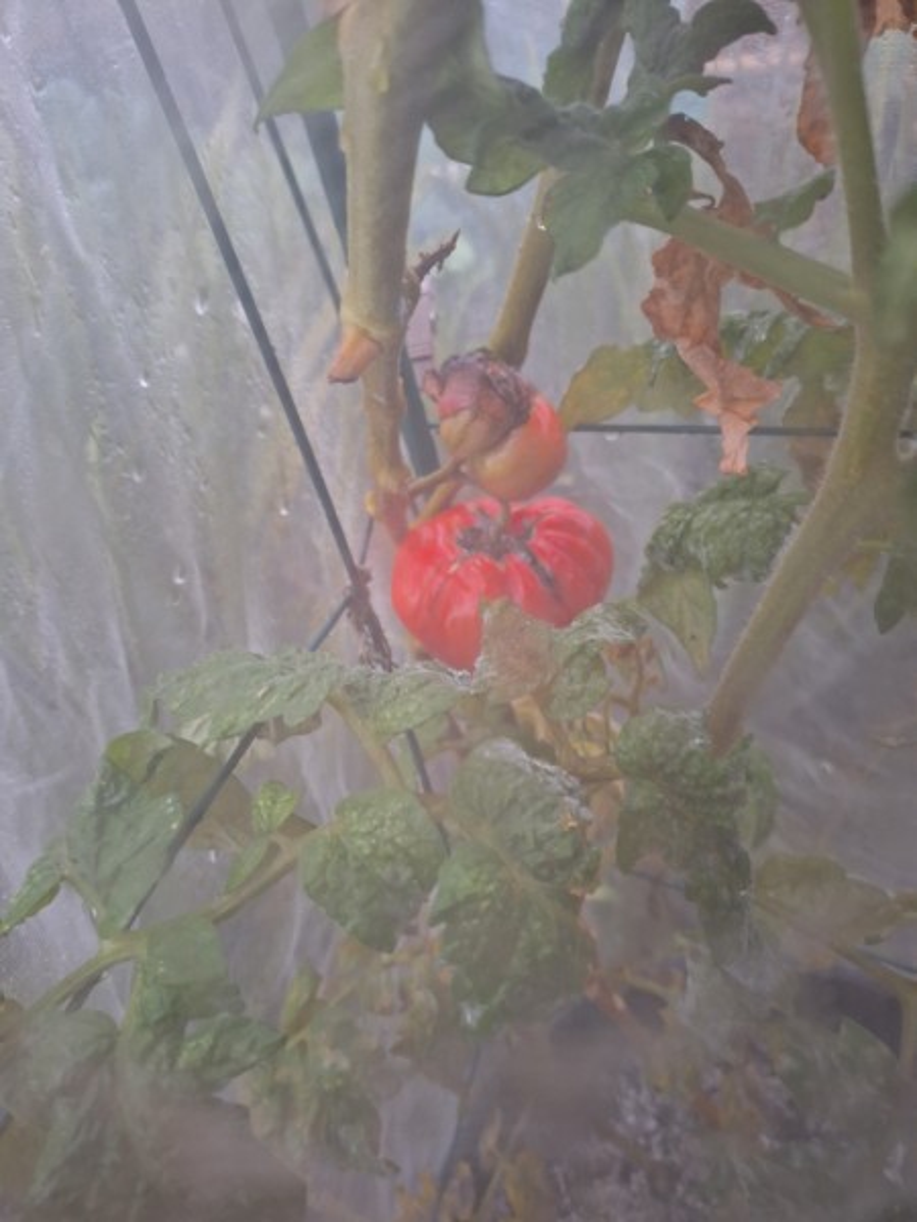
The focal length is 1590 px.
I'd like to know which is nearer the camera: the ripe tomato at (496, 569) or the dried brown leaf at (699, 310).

dried brown leaf

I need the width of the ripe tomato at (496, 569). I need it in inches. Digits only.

3.4

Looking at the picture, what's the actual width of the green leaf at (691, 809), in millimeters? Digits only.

46

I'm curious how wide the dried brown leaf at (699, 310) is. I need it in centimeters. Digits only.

4.7

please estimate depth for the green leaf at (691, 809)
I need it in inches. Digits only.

17.7

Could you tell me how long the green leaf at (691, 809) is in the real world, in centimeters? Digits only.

6.6

